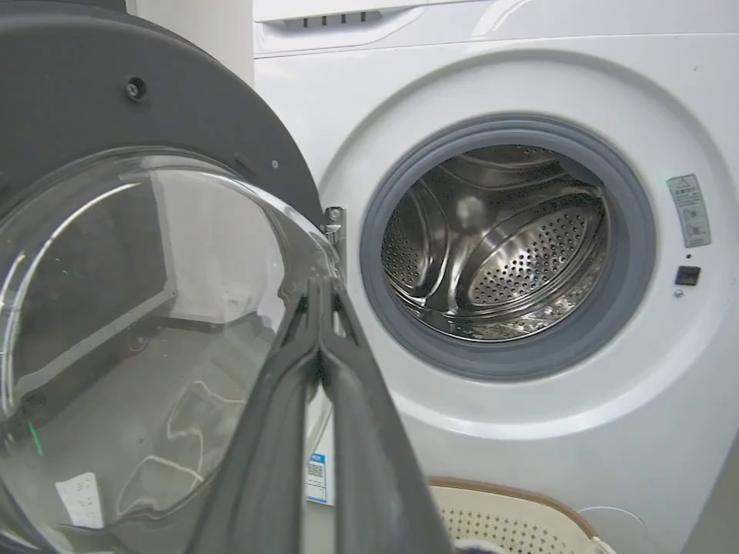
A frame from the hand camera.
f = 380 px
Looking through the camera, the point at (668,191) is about 0.415 metres away.
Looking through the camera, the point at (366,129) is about 0.441 metres away.
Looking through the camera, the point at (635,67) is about 0.369 metres away.
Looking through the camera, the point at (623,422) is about 0.494 metres away.
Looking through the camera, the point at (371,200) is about 0.473 metres away.
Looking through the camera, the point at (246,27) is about 0.414 metres away.
